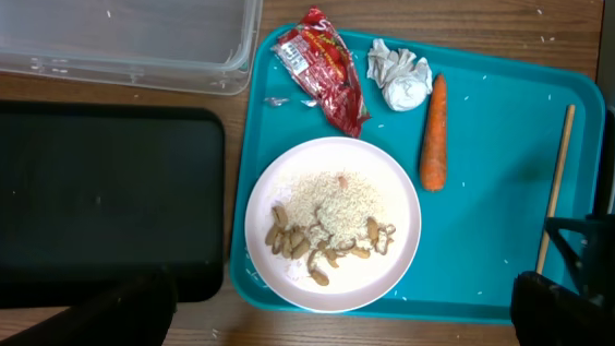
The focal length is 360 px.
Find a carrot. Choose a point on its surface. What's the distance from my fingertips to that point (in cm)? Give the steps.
Where the fingertips would meet: at (340, 284), depth: about 9.5 cm
Carrot: at (434, 153), depth: about 38.2 cm
Forward = object depth - fingertip depth = 38.2 - 9.5 = 28.7 cm
Right of the fingertips: about 9.8 cm
Down from the fingertips: about -4.0 cm
Total distance = sqrt(forward^2 + right^2 + down^2) = sqrt(28.7^2 + 9.8^2 + (-4.0)^2) = 30.6 cm
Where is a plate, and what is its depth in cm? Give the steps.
Pixel: (366, 277)
Opposite edges: (245, 224), (420, 224)
Span in the image = 420 - 245 = 175 px
Real span: about 18.7 cm
Distance from the camera = focal length * real span / span in the image = 360 * 18.7 / 175 = 38.5 cm
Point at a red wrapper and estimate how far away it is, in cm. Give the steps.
Pixel: (311, 48)
Opposite edges: (295, 27), (362, 121)
Span in the image = sqrt((362 - 295)^2 + (121 - 27)^2) = 115 px
Real span: about 11.7 cm
Distance from the camera = focal length * real span / span in the image = 360 * 11.7 / 115 = 36.6 cm
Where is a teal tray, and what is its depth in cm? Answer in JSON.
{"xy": [511, 96], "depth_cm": 41.8}
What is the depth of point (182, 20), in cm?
36.2
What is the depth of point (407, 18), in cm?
40.0
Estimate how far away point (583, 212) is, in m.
0.423
